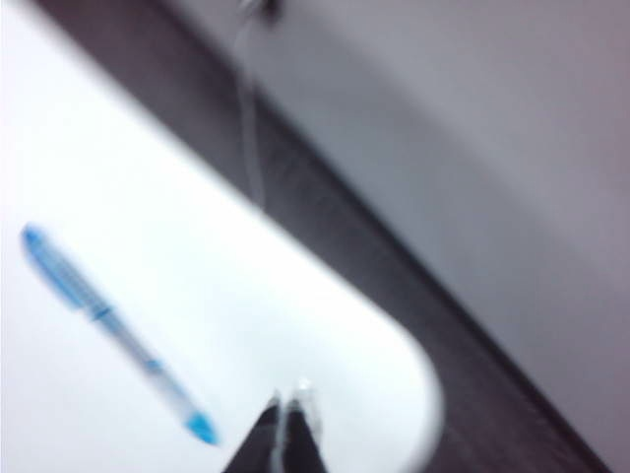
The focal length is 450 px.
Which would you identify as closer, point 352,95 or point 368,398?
point 368,398

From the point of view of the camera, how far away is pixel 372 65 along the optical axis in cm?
63.9

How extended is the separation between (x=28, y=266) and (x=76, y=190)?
0.052 meters

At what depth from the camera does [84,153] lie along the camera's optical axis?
28.3 centimetres

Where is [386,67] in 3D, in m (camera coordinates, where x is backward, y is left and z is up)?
(-0.620, -0.091, 0.231)

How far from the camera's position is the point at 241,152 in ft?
3.335

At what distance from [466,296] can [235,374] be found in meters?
0.686

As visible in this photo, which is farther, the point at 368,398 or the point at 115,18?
the point at 115,18

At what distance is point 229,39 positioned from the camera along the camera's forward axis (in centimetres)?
92.5

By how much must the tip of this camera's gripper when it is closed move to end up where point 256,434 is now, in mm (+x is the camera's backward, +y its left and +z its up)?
(12, 3, 0)

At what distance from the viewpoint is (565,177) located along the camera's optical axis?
1.684ft

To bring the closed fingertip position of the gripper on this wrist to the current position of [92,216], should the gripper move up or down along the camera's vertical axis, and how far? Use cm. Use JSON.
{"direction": "up", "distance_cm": 4.8}

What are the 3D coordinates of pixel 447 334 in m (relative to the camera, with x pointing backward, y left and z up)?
(-0.969, -0.274, -0.215)

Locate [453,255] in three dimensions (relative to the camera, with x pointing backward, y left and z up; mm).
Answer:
(-802, -237, -37)

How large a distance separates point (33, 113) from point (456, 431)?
3.201ft

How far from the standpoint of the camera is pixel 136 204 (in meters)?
0.277

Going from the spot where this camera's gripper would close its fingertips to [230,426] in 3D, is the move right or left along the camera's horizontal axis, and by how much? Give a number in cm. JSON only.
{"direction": "left", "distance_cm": 4.0}

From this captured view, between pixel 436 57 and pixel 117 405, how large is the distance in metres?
0.495

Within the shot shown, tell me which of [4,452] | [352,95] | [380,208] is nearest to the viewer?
[4,452]

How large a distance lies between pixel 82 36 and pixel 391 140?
0.812 meters

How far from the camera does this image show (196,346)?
0.255 meters

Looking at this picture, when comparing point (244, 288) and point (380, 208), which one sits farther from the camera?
point (380, 208)

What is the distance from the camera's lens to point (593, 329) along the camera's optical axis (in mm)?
643

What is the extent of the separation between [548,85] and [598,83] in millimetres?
50

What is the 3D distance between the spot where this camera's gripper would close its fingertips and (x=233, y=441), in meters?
0.169

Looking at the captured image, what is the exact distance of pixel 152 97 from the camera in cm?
102.5

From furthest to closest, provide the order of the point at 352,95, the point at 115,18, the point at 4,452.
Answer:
the point at 115,18 → the point at 352,95 → the point at 4,452
